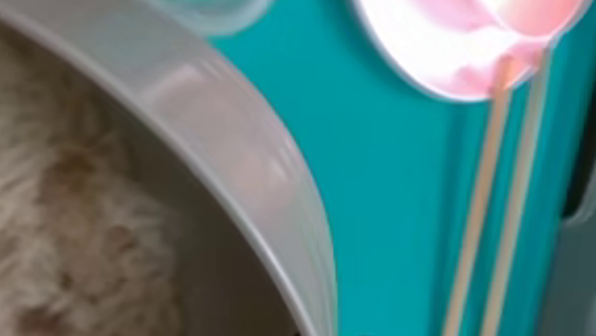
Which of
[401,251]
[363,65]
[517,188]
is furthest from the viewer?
[517,188]

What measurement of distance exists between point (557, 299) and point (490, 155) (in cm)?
11.5

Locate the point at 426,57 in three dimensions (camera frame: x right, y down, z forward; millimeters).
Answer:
(64, -55, 332)

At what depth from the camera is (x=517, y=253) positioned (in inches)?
16.76

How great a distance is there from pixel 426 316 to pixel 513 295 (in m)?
0.078

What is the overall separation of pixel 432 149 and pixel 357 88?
0.066 metres

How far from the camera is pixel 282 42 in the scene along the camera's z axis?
0.974 ft

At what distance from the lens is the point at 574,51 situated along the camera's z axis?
0.425 m

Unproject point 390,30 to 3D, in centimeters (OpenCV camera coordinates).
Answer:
(4.4, -6.5, 31.2)

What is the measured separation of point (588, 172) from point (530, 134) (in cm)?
6.2

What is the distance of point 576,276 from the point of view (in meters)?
0.422

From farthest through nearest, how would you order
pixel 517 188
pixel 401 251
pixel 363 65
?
pixel 517 188
pixel 401 251
pixel 363 65

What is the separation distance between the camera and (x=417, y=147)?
1.179 ft

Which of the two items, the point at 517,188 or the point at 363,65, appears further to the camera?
the point at 517,188

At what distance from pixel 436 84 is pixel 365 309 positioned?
0.122 metres

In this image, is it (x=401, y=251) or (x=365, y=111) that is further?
(x=401, y=251)

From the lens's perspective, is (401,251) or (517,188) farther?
(517,188)

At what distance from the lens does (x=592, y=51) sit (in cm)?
42.7

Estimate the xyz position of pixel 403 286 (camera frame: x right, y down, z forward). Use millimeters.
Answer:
(58, 64, 371)

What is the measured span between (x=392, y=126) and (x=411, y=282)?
0.294ft

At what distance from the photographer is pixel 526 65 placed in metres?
0.379

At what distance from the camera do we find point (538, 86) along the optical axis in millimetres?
403

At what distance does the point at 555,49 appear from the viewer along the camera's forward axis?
42.2cm
